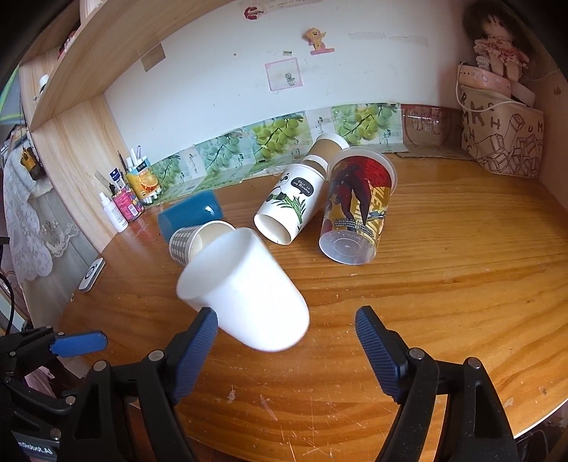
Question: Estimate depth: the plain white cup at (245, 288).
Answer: 5 in

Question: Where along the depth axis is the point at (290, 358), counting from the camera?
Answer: 7 in

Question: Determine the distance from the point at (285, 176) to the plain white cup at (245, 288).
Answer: 7 in

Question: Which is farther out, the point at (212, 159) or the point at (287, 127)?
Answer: The point at (212, 159)

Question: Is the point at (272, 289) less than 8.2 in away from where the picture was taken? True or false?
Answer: True

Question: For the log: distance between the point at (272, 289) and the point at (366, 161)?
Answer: 7 in

